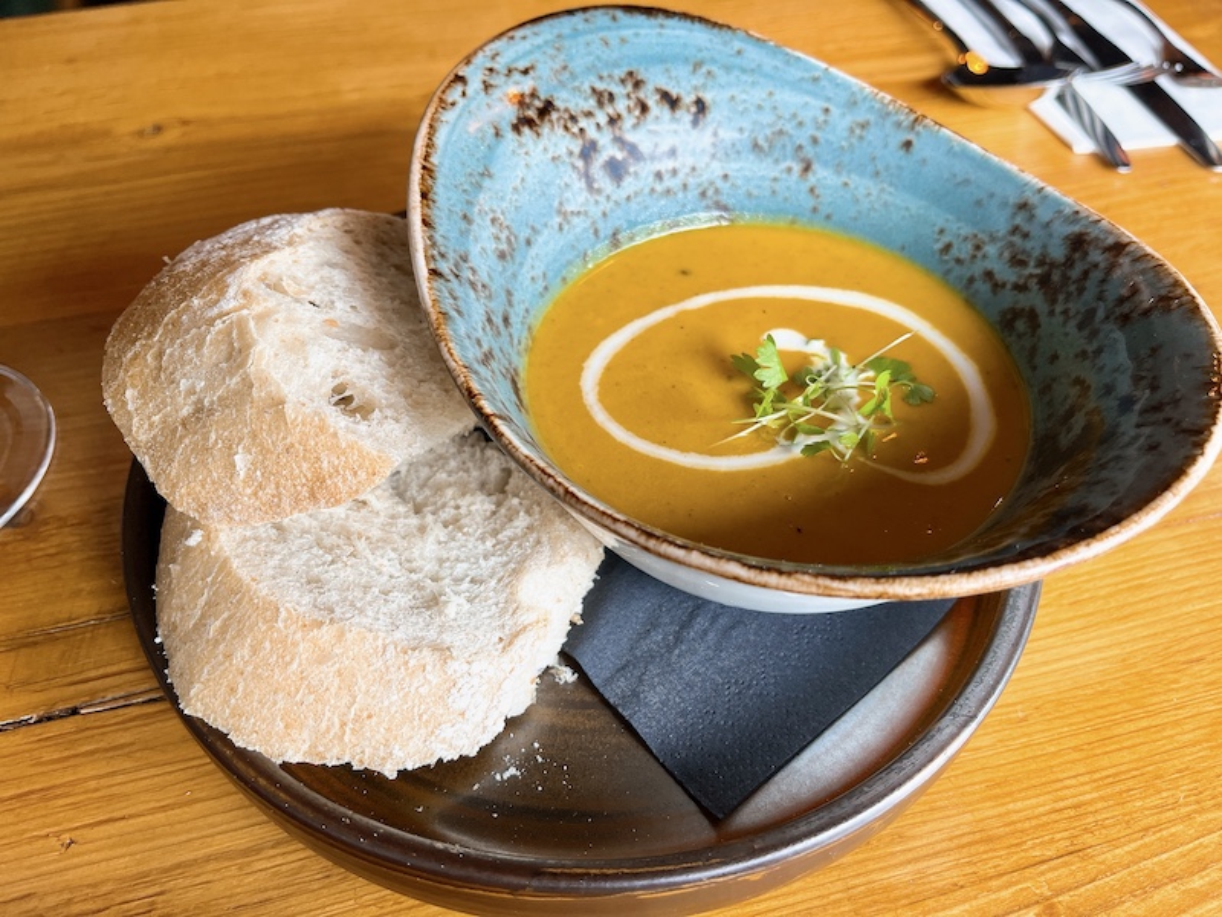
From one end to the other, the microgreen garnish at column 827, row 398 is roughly 4.5 centimetres.
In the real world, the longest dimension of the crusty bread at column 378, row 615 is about 9.7 centimetres.
